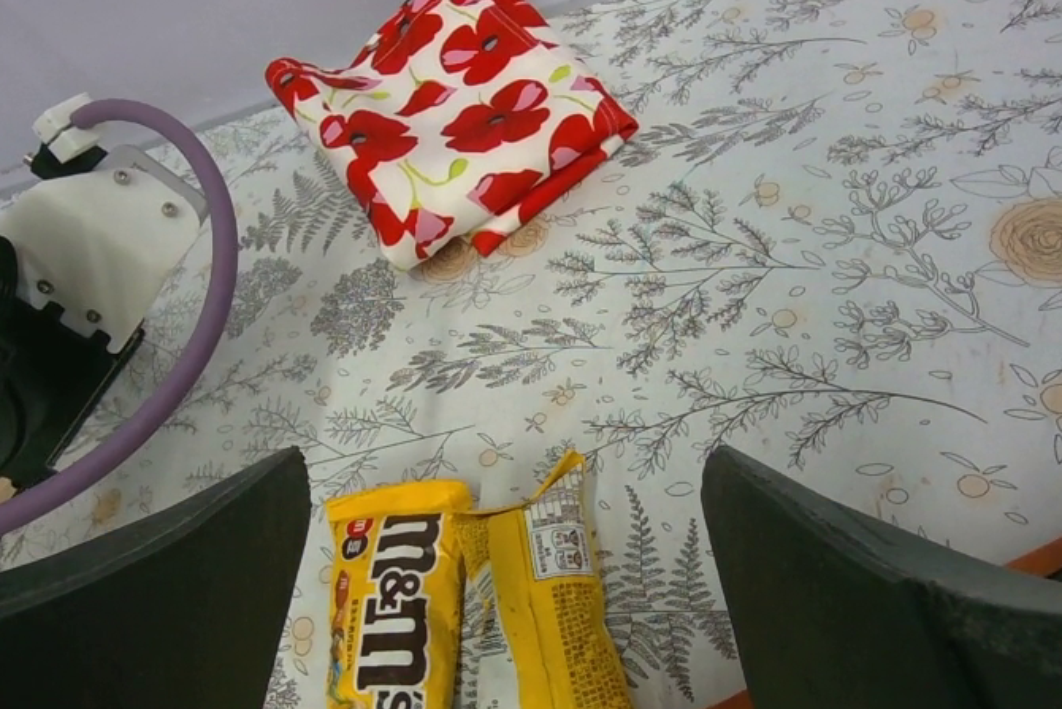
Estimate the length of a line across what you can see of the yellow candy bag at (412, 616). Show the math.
Real span ~ 5.1 cm
Edge pixels: (330, 614), (459, 618)
Span in the image = sqrt((459 - 330)**2 + (618 - 614)**2) = 129 px
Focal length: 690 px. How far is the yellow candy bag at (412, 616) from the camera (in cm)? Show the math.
Distance from the camera = focal length * real span / span in the image = 690 * 5.1 / 129 = 27.3 cm
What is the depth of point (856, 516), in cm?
10.1
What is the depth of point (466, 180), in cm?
33.4
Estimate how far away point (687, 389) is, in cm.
27.6
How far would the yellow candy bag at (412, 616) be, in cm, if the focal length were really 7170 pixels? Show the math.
Distance from the camera = focal length * real span / span in the image = 7170 * 5.1 / 129 = 283.5 cm
